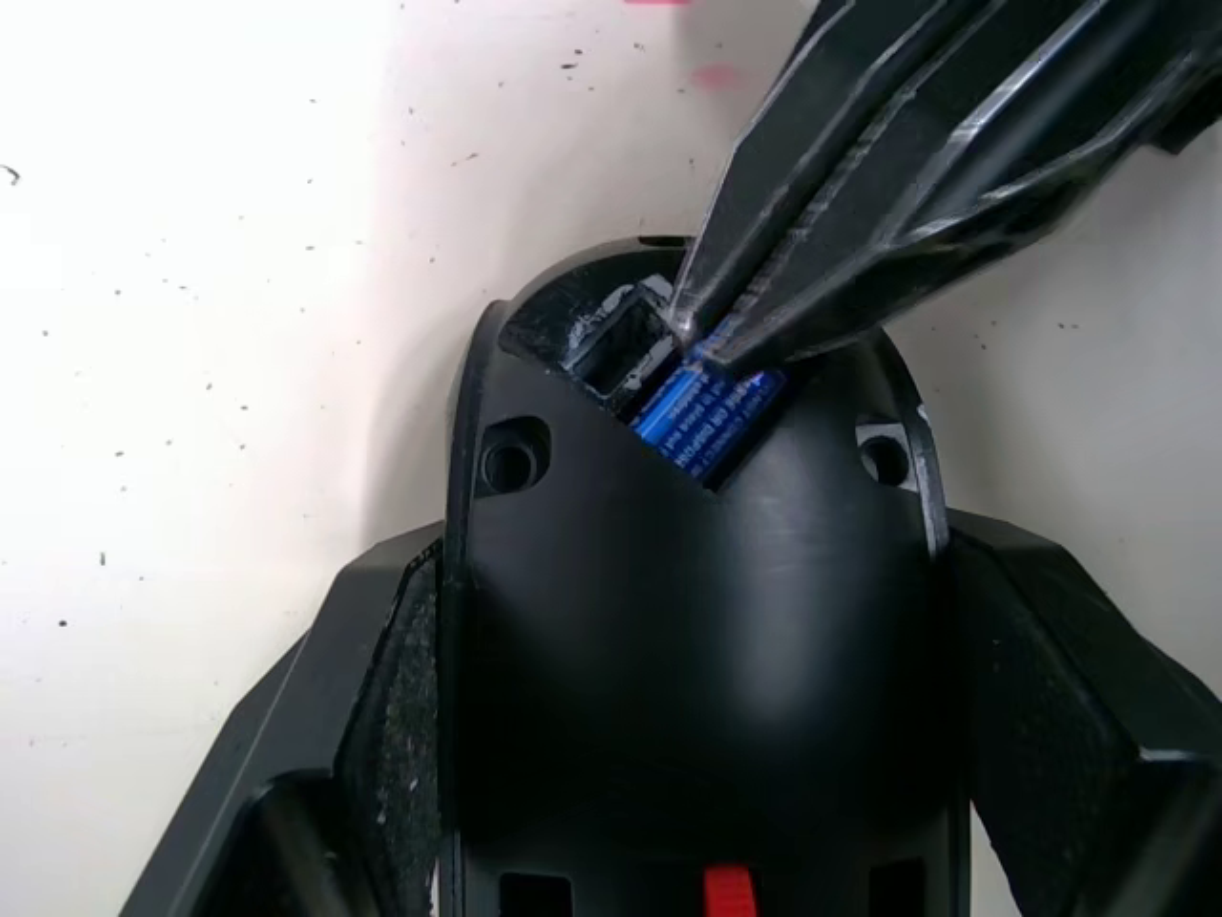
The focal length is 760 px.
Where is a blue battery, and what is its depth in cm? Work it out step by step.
Pixel: (705, 415)
Opposite edges: (674, 372), (748, 433)
Apparent size = √((748 − 674)² + (433 − 372)²) = 96 px
True size ≈ 1.0 cm
Distance from the camera = focal length × true size / apparent size = 760 × 1.0 / 96 = 7.9 cm
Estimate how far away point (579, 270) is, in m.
0.09
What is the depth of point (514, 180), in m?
0.12
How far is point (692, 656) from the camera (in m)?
0.08
